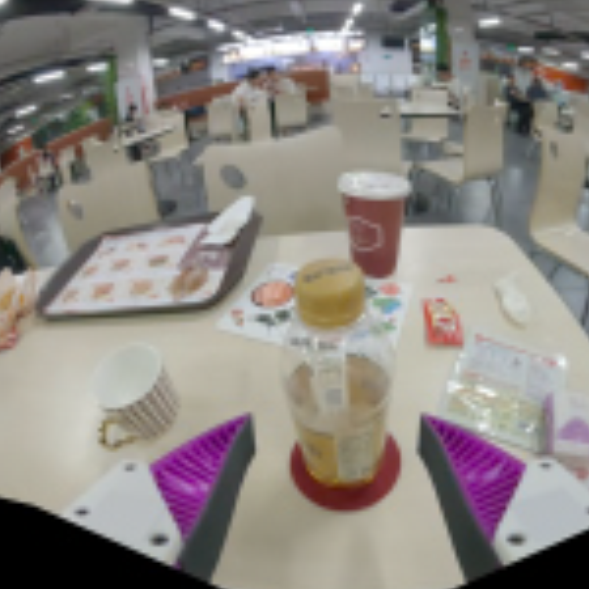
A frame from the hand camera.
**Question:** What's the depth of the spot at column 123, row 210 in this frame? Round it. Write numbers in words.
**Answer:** eighty centimetres

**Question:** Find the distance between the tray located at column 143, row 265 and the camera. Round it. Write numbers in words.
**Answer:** fifty-six centimetres

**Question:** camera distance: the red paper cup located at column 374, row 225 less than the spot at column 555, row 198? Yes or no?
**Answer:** yes

